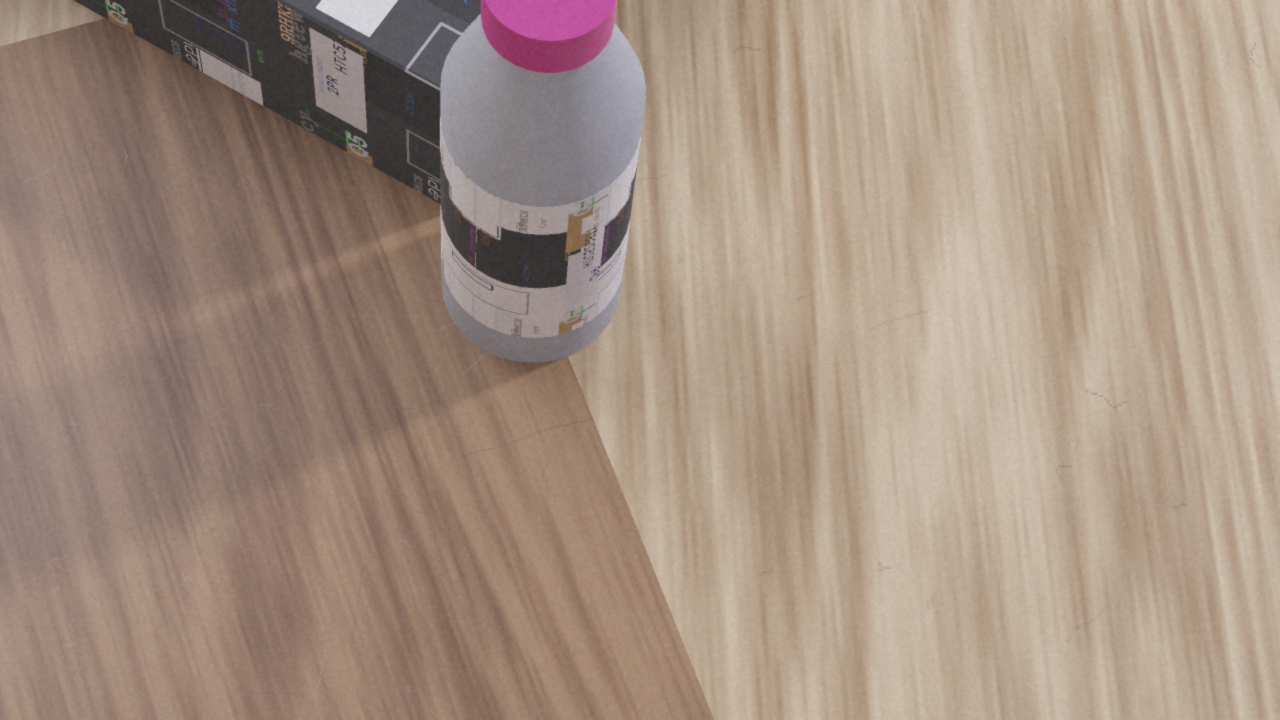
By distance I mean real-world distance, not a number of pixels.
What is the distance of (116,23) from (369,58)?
102 millimetres

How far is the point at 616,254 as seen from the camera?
64.3 cm

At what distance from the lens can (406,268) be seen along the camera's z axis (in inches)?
26.90

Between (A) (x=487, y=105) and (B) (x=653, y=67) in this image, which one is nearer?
(A) (x=487, y=105)

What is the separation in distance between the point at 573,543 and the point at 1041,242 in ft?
0.519

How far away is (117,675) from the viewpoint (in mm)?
628

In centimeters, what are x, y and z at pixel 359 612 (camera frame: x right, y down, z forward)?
(-7.1, 6.4, 64.0)

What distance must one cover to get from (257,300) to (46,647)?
0.355 ft

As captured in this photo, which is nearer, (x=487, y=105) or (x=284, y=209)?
(x=487, y=105)

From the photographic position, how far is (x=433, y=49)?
64.4 centimetres

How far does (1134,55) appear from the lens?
28.72 inches

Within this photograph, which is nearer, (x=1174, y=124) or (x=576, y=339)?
(x=576, y=339)

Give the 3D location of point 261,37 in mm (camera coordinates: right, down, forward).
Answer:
(-100, -85, 668)

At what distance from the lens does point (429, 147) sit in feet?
2.191

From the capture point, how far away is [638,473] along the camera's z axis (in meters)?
0.662

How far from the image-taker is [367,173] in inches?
27.37

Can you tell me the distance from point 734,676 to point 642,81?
15.3cm
